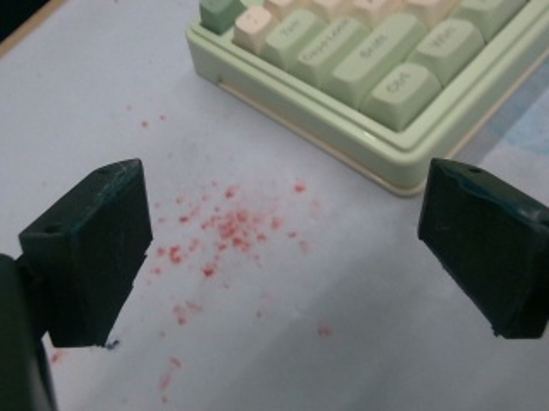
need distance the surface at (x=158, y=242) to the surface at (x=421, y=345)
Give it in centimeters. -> roughly 11.3 centimeters
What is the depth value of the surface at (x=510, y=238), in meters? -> It's roughly 0.074 meters from the lens.
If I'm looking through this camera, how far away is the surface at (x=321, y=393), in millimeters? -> About 115 millimeters from the camera.
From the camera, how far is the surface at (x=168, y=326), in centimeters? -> The depth is 14.4 centimeters.
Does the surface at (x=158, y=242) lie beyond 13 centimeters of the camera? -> yes
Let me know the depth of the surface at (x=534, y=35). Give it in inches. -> About 5.1 inches.
